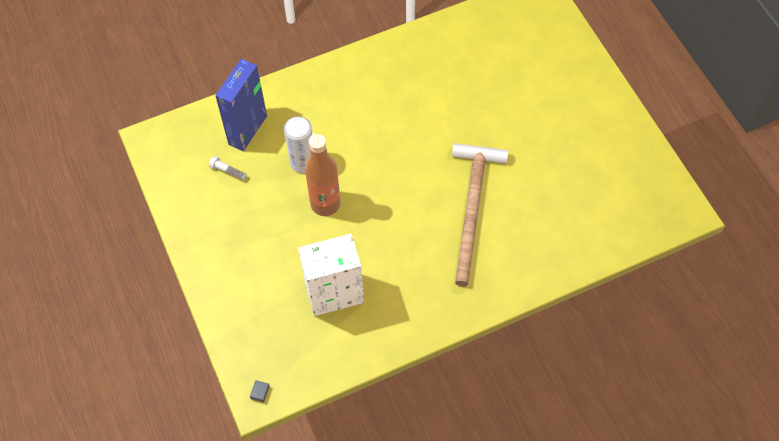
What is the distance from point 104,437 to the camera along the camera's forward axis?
9.448 feet

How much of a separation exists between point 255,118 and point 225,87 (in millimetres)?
145

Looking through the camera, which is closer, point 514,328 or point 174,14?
point 514,328

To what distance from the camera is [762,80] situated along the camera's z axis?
309.7 centimetres

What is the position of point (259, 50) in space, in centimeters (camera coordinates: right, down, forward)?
(-40.7, -53.1, 345.1)

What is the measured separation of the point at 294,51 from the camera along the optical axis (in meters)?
3.45

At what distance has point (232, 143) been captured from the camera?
2223 mm

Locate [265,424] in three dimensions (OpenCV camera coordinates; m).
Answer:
(-0.221, 0.363, 1.966)

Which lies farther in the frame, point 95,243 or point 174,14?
point 174,14

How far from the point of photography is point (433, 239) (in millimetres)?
2133

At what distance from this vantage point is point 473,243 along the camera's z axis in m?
2.11

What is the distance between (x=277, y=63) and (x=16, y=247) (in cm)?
95.5

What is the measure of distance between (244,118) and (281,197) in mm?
169

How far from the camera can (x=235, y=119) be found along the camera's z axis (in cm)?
212.5

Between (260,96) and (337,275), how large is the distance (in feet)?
1.51

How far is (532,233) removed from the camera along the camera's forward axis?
213.6cm

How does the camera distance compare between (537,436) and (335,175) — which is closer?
(335,175)

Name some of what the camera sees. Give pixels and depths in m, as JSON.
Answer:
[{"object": "bottle", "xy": [321, 178], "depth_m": 2.033}, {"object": "can", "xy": [298, 141], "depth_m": 2.096}]
